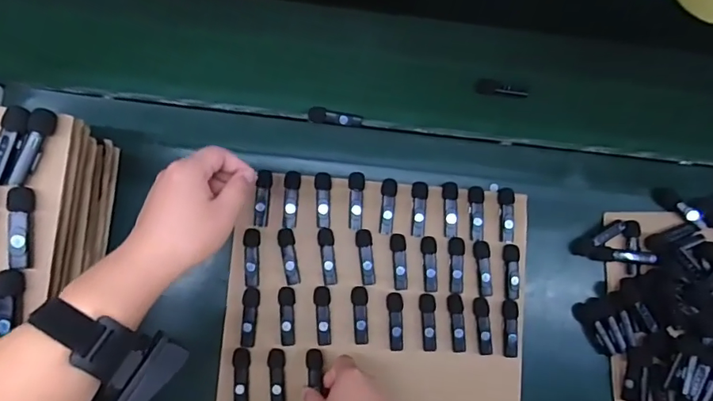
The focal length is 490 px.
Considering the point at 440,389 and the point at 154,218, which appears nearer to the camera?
the point at 154,218

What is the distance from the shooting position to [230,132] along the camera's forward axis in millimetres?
594

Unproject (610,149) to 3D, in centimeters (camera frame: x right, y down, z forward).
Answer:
(32.4, -6.5, 62.6)

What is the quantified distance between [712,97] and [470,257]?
1.417 feet

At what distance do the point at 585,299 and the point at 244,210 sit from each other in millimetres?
433

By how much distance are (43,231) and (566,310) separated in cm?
56.3

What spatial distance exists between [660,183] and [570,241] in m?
0.142

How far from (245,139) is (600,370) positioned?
1.689 feet

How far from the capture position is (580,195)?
0.637 m

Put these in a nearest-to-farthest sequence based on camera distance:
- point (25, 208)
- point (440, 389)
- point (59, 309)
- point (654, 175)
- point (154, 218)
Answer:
point (59, 309), point (154, 218), point (25, 208), point (440, 389), point (654, 175)

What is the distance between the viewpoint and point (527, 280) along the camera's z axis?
1.960 ft

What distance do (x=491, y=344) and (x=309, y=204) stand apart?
0.880 ft

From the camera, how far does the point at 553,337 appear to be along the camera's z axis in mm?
595

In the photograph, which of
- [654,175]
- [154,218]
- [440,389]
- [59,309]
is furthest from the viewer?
[654,175]

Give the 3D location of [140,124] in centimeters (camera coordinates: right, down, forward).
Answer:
(-25.2, -8.8, 57.4)

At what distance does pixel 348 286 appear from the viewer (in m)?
0.568

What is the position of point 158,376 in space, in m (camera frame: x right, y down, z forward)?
(-0.144, 0.128, 0.359)

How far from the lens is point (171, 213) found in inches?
14.20

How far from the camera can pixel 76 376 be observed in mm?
312

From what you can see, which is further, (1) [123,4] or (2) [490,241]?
(1) [123,4]

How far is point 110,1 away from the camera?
65.7 cm

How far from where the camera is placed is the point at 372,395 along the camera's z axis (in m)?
0.487

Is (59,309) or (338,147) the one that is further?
(338,147)
